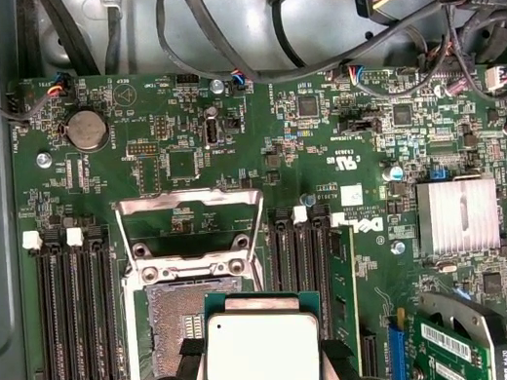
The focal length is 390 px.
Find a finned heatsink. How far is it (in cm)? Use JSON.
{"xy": [456, 215], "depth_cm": 22.2}
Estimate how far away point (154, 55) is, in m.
0.227
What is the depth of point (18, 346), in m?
0.195
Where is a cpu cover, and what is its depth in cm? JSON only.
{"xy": [190, 202], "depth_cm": 21.1}
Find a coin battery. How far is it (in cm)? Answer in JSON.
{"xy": [87, 130], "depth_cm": 20.1}
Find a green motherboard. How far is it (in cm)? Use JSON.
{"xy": [214, 146], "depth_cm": 21.4}
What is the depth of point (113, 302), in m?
0.204
